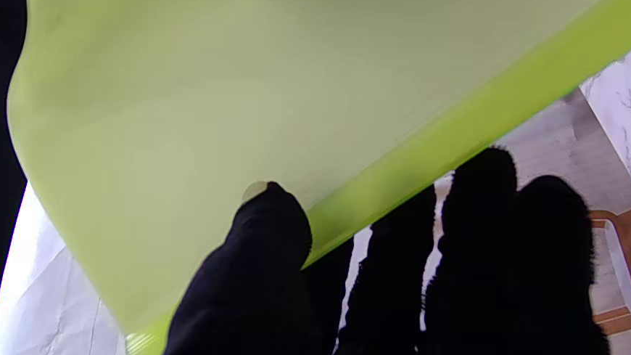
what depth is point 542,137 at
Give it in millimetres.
589 millimetres
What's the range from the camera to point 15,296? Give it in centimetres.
75.7 centimetres
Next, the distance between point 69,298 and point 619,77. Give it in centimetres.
88.2 centimetres
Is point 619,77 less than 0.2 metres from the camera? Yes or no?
no
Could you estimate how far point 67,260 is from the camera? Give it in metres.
0.757 metres
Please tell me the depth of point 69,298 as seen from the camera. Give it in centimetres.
71.0 centimetres
